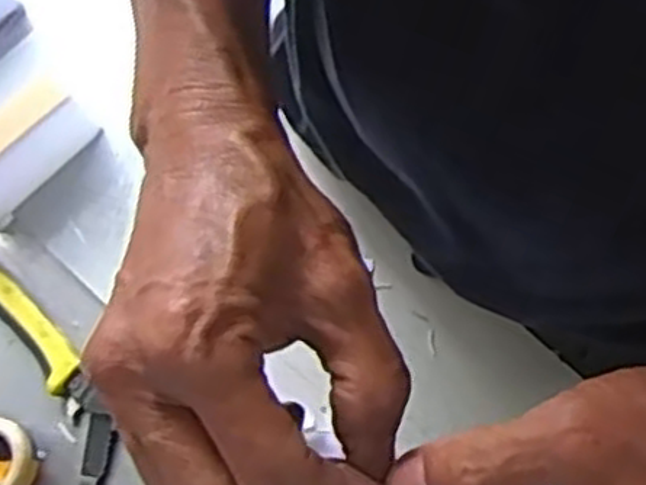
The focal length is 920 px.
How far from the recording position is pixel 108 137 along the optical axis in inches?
21.74

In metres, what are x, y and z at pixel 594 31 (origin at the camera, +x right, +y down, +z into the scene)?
(0.080, -0.062, 0.265)

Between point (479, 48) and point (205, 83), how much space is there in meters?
0.086

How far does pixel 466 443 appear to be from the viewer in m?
0.263

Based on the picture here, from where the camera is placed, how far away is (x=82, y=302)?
53.2 cm

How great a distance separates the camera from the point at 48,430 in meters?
0.519

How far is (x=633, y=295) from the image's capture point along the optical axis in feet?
1.065

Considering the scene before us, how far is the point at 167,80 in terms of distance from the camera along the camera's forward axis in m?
0.312

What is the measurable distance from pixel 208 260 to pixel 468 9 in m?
0.105

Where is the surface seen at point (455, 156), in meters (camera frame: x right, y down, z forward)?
(0.046, -0.029, 0.311)

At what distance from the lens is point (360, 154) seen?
39.2cm

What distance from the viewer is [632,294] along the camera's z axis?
0.325 m

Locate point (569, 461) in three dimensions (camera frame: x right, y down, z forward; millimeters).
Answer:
(68, 60, 241)

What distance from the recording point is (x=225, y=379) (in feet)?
0.827

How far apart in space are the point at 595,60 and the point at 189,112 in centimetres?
12.6

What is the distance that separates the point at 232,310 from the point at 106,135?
31.8 centimetres
